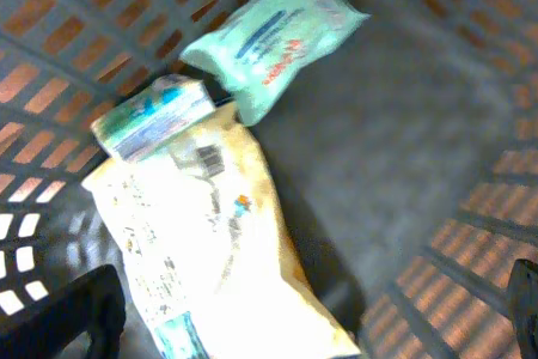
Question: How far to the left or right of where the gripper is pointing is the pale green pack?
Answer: left by 21 mm

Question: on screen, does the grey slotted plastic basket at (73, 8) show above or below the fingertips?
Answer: above

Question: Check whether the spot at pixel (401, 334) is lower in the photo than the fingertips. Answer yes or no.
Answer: yes

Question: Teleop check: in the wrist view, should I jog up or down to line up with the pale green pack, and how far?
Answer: up by 26 mm

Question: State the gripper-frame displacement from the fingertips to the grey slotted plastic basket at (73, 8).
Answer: left by 125 mm, up by 49 mm, forward by 137 mm

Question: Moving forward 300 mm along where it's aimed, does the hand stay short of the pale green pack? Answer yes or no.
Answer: no

